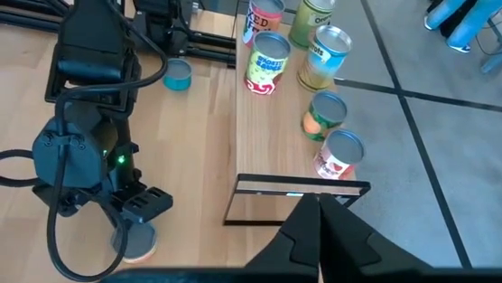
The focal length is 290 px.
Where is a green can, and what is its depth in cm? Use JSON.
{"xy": [323, 117], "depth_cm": 45.4}
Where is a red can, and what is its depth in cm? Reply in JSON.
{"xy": [267, 14], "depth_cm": 51.7}
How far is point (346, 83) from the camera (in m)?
2.22
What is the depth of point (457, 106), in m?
2.51
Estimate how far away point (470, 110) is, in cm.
253.5
